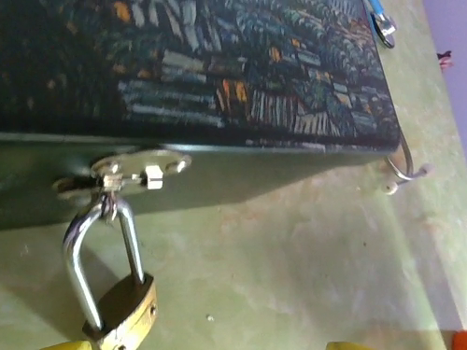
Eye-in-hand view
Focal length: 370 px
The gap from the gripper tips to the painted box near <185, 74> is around 6.4 cm.
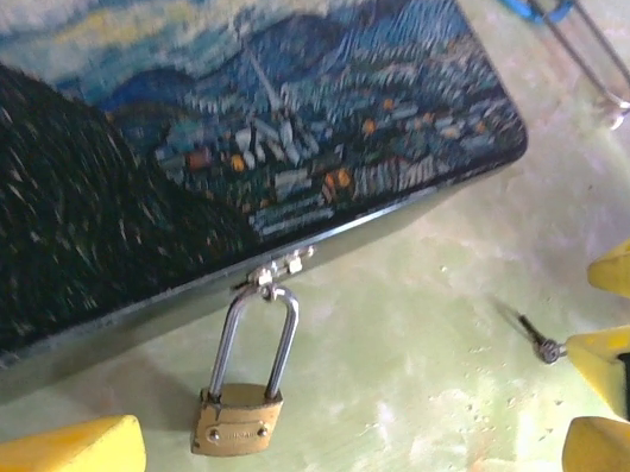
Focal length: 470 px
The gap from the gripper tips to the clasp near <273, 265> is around 5.2 cm.
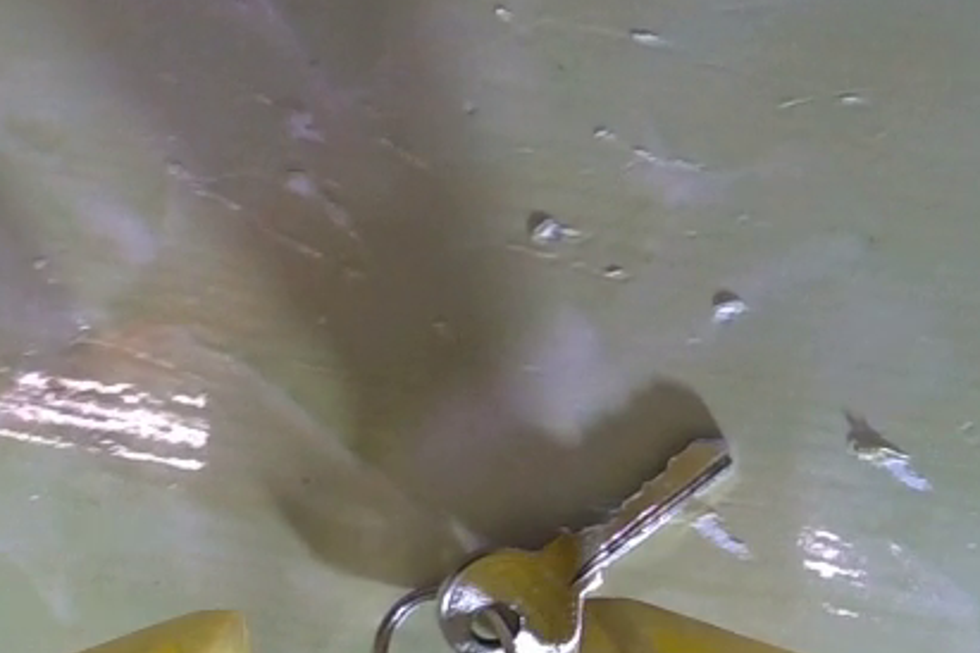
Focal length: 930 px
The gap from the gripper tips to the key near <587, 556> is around 2.0 cm.
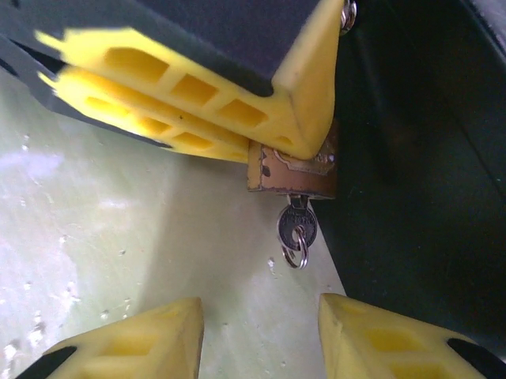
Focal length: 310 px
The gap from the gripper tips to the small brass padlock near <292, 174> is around 4.2 cm.
